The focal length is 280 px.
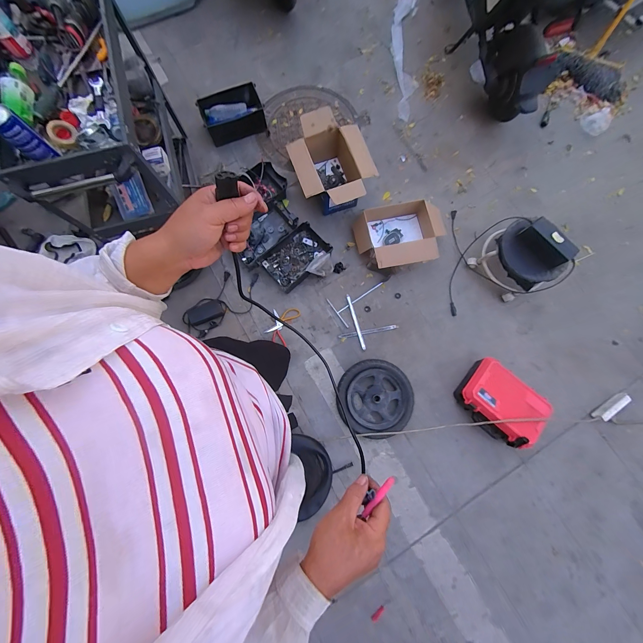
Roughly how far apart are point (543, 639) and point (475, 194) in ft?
6.88

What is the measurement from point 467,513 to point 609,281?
4.820ft

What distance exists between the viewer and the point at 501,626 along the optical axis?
46.00 inches

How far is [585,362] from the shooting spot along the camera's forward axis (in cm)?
138.3

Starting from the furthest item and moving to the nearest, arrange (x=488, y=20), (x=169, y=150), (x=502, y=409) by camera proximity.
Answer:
1. (x=488, y=20)
2. (x=502, y=409)
3. (x=169, y=150)

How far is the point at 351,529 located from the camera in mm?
316

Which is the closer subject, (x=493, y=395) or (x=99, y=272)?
(x=99, y=272)

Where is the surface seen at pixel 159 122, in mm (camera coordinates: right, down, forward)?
(-656, -805, 1124)

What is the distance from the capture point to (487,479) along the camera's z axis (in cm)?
128.6

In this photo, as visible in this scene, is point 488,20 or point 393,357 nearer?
point 393,357

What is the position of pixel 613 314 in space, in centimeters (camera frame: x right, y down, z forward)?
(156.2, -3.9, 148.8)

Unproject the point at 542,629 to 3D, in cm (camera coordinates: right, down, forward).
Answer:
(93.1, 129.4, 116.9)

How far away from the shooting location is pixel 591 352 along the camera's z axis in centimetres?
139.9

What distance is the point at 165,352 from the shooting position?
9.18 inches

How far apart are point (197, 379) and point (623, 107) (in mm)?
2921

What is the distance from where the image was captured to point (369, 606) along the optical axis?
120.3 cm

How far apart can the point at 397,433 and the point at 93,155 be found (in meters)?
1.45

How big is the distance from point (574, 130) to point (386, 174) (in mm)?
1237

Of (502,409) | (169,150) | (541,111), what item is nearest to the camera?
(169,150)

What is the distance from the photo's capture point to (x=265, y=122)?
5.283 ft

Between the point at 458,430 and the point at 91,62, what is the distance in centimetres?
196.7

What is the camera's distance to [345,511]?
0.33 metres

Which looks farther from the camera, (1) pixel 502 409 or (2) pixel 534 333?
(2) pixel 534 333
